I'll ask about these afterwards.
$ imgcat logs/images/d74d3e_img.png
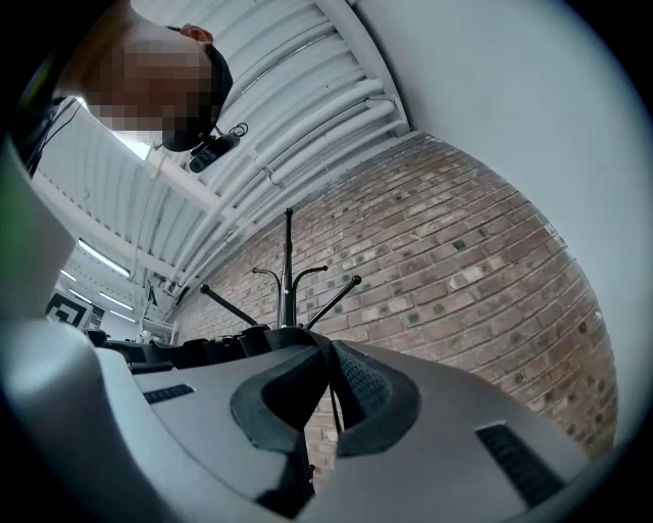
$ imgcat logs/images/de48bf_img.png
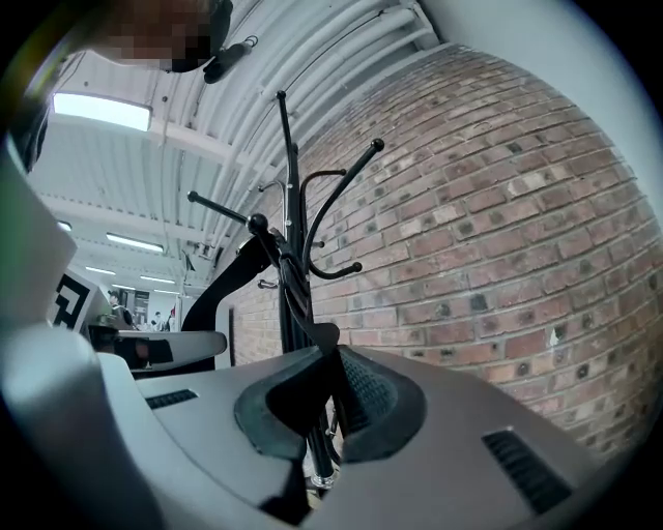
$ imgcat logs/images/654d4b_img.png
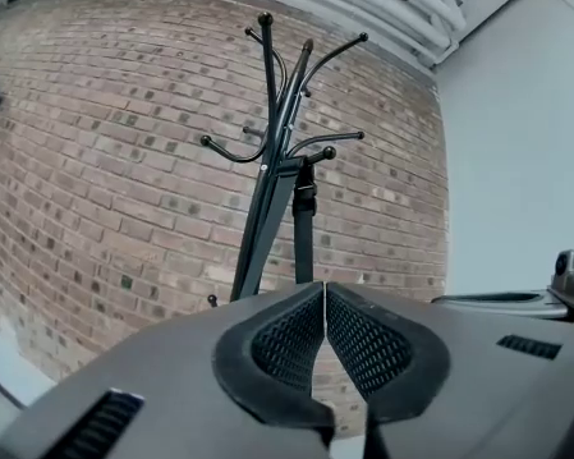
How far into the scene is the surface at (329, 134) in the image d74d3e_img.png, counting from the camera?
Approximately 84.2 centimeters.

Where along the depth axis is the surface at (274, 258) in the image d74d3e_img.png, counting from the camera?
Approximately 101.1 centimeters.

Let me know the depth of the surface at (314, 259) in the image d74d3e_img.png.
Approximately 80.0 centimeters.

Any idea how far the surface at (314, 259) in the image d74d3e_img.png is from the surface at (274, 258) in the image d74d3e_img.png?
Approximately 36.2 centimeters.

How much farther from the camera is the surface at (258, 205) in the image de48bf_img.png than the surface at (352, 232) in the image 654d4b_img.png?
75.7 centimeters.

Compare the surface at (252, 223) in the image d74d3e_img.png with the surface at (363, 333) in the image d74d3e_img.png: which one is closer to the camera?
The surface at (363, 333) in the image d74d3e_img.png.

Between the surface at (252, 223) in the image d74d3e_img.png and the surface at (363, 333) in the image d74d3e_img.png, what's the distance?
Approximately 132.6 centimeters.

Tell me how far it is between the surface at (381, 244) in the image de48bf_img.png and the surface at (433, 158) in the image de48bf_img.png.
Approximately 32.8 centimeters.

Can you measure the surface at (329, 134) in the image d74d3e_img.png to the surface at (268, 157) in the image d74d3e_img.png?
Approximately 43.3 centimeters.

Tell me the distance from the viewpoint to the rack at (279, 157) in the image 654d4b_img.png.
Approximately 32.9 centimeters.

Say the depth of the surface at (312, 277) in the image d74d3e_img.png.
Approximately 74.9 centimeters.

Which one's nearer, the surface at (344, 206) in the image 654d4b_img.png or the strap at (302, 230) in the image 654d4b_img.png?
The strap at (302, 230) in the image 654d4b_img.png.

